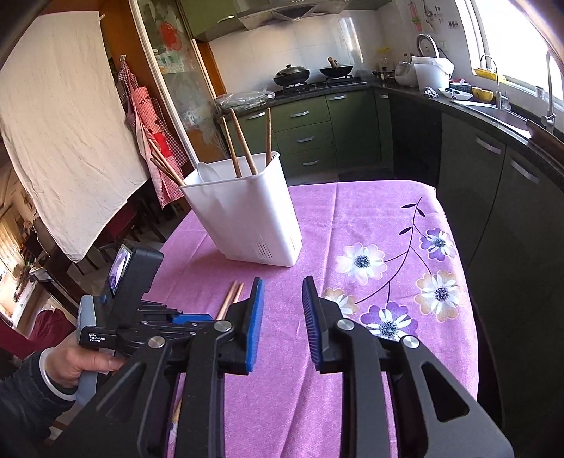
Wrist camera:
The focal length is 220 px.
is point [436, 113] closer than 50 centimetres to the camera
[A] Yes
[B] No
[B]
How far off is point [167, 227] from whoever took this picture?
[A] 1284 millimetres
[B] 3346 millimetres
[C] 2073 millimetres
[C]
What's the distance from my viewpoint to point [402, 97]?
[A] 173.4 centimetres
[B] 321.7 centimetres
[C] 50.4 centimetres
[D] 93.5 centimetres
[D]
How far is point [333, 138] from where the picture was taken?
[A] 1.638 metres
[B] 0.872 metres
[A]
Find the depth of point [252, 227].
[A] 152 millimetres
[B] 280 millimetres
[B]
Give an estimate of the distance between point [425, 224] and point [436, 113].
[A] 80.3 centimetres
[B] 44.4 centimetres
[A]
